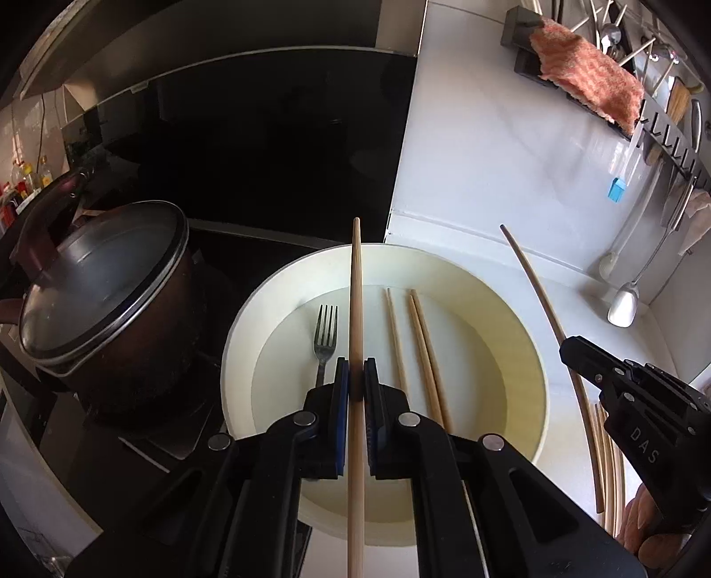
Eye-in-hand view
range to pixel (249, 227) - 424 mm
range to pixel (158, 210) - 190 mm
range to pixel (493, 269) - 430 mm
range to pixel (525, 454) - 166 mm
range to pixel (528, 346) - 234 mm
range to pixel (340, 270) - 309 mm
